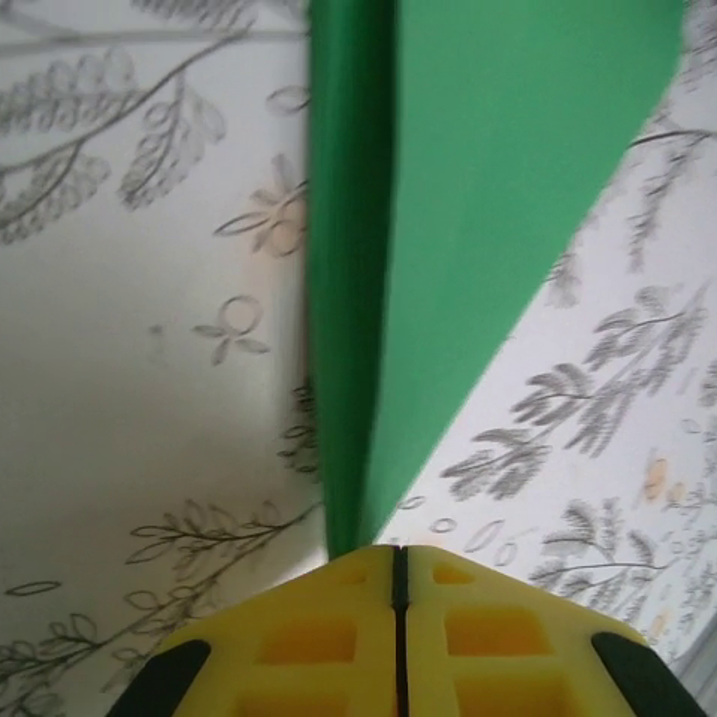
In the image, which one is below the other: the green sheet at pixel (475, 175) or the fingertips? The fingertips
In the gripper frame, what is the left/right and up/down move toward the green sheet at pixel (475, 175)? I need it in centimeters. Right by 1.2 centimeters, up by 5.8 centimeters
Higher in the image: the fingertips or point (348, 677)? The fingertips
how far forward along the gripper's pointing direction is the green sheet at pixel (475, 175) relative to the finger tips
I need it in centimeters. Approx. 2.7 centimeters
